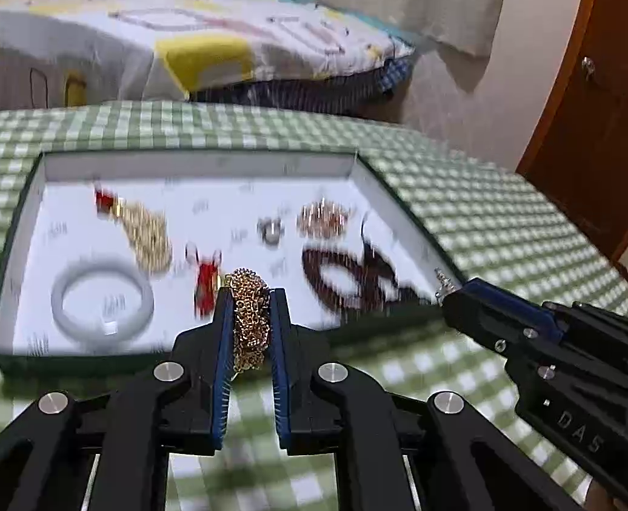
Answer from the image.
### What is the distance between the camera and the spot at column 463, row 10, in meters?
Roughly 1.260 meters.

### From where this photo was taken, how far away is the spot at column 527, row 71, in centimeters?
Depth: 133.3 centimeters.

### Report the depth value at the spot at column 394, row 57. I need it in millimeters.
About 1380 millimeters.

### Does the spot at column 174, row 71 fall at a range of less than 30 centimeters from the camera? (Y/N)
N

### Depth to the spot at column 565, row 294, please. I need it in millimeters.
It's 376 millimeters away.

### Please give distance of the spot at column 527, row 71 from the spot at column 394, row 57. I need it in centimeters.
I get 63.8 centimeters.

